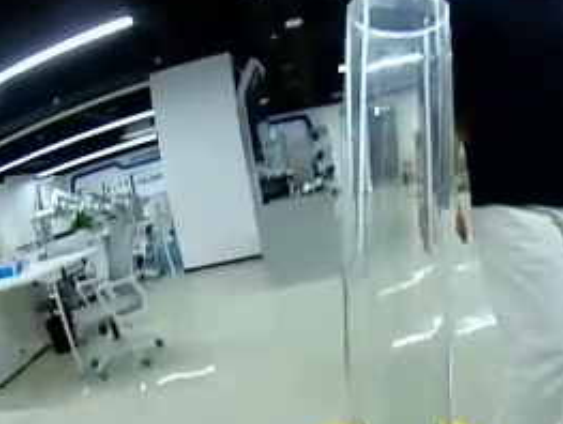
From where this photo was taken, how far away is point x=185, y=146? Depth: 4988 mm.
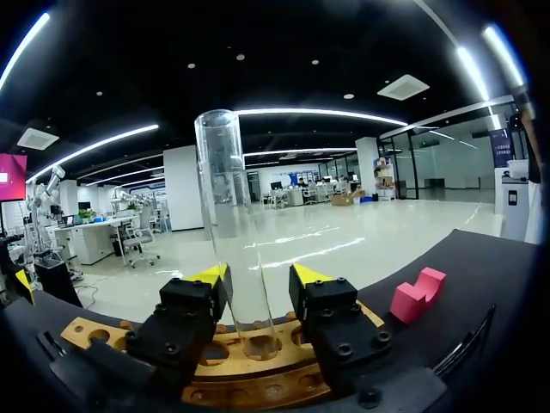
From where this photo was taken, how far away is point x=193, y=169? Depth: 4536 mm.
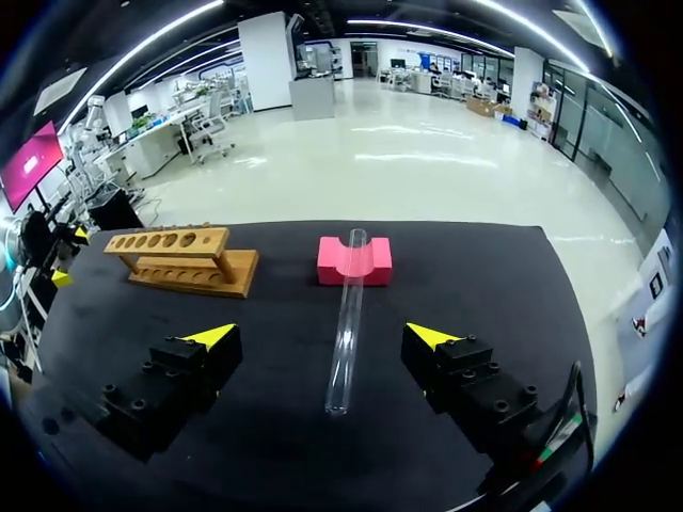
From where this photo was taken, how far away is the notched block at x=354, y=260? Depth: 248 mm.
